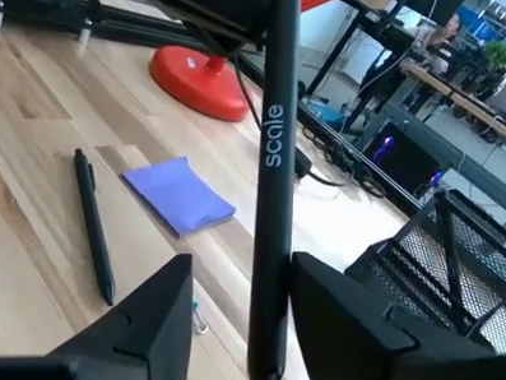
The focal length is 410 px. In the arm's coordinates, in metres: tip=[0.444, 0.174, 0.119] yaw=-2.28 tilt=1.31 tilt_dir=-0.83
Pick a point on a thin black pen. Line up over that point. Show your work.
Thin black pen: at (270, 186)
Spot straight below the gripper: (248, 270)
Gap right in the picture: about -0.003 m
Gap up in the picture: about 0.011 m
Picture right, in the arm's axes = (cos(yaw), sin(yaw)) = (cos(-2.28), sin(-2.28)) = (-0.651, -0.759)
Picture up, in the arm's axes = (-sin(yaw), cos(yaw)) = (0.759, -0.651)
Move = gap right * picture right + gap up * picture up = -0.003 * (-0.651, -0.759) + 0.011 * (0.759, -0.651) = (0.010, -0.005) m
Target = tip + move = (0.444, 0.174) + (0.010, -0.005) = (0.454, 0.169) m
Distance to move = sqrt(0.010^2 + (-0.005)^2) = 0.011 m
Lined up to begin with (within 0.02 m)? 0.011 < 0.02, so yes
